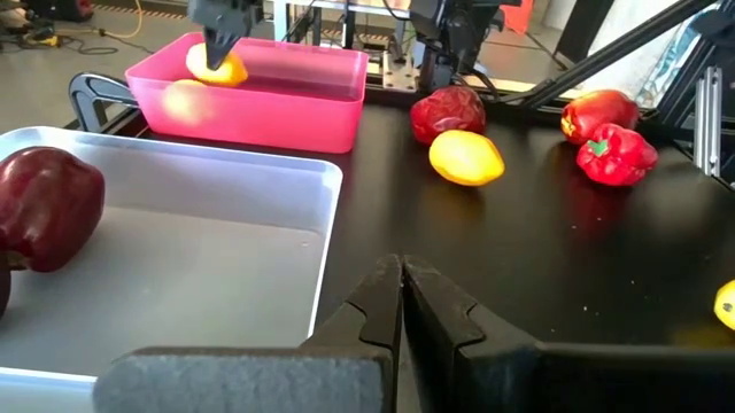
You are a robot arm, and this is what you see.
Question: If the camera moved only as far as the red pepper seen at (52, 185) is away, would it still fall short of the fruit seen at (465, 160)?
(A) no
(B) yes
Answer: (B) yes

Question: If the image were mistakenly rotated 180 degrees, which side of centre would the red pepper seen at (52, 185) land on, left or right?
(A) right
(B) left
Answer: (A) right

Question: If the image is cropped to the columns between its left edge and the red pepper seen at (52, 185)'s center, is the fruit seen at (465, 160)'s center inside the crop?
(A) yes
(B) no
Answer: (B) no

